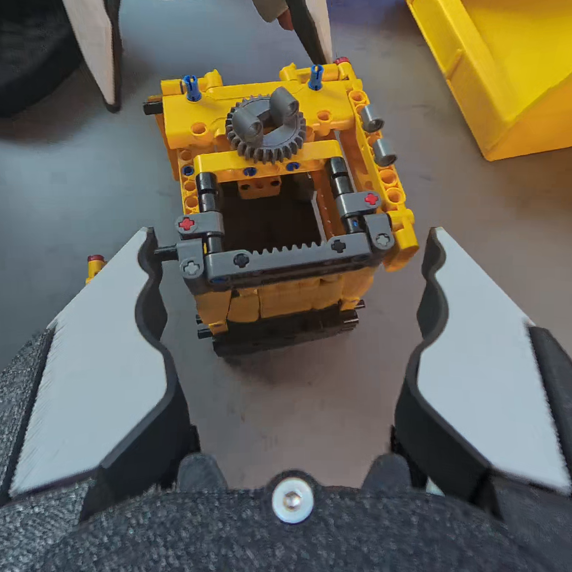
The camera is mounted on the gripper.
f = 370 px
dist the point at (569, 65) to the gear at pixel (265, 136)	30.3 cm
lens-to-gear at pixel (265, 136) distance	12.7 cm
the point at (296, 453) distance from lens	18.9 cm
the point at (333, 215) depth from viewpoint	14.7 cm
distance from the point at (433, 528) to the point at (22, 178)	28.5 cm
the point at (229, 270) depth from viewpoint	11.7 cm
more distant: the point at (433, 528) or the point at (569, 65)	The point at (569, 65)
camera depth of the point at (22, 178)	23.9 cm
